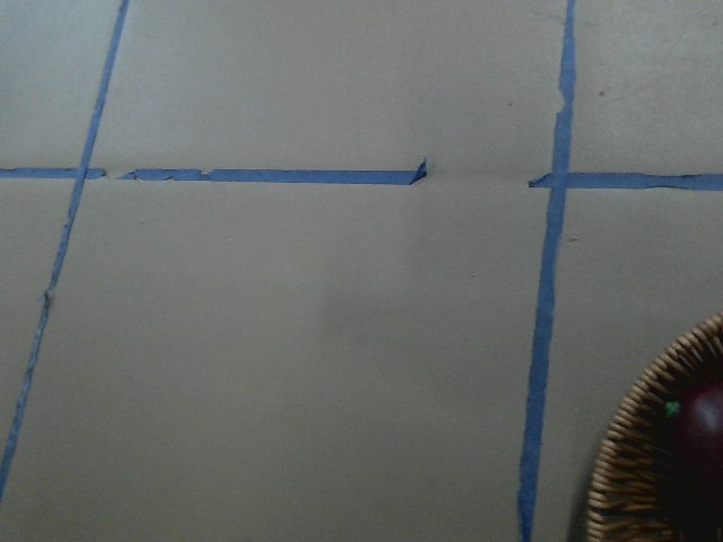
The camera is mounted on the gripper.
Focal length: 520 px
Am I right that the spot at pixel (170, 72) is closer to the camera than the spot at pixel (542, 318), or not? (Y/N) N.
Distance from the spot at pixel (685, 188) to the spot at pixel (305, 339) (cm)? Tell me briefly. About 24.9 cm, straight-line.
Distance of the spot at pixel (5, 274) from the lens (cm)? Answer in a sentence. It's 46.7 cm away.
How distant is the spot at pixel (267, 449) from the spot at pixel (170, 72) (cm)? Tell me briefly. 32.7 cm
